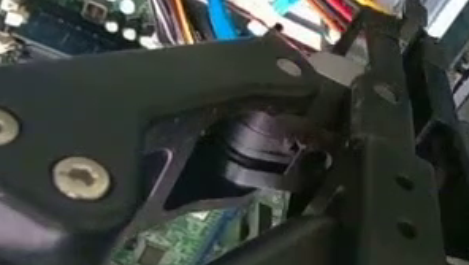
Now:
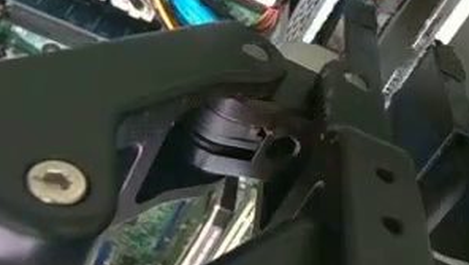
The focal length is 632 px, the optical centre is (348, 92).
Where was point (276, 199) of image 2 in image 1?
on the gripper
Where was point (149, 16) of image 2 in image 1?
hidden
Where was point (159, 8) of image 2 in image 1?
hidden
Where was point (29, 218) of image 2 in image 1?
on the gripper
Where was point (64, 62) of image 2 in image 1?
on the gripper
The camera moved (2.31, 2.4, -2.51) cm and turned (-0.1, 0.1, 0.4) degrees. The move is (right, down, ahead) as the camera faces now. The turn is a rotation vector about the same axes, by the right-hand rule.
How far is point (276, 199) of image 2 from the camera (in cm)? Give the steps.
Same point in image 1: it moves with the camera, so can't triangulate
Estimated depth: about 11.4 cm
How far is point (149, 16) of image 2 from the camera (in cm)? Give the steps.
Same point in image 1: hidden, so can't triangulate
Estimated depth: about 33.9 cm
